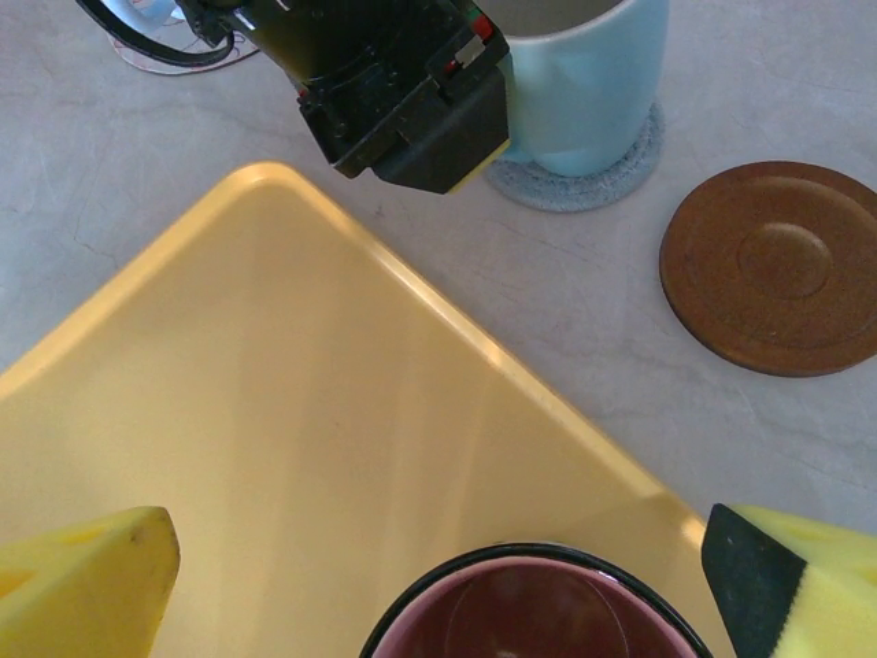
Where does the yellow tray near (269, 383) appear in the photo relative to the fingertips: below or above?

above

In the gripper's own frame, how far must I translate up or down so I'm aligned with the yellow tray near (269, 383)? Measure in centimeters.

7.5 down

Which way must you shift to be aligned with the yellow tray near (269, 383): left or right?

left

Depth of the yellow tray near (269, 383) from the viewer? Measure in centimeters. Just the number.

27.9

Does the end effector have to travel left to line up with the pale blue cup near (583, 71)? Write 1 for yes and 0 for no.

0

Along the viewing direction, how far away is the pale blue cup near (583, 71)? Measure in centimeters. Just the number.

20.5

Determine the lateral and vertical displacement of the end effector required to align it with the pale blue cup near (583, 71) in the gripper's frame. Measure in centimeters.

5.5 to the right, 7.1 up

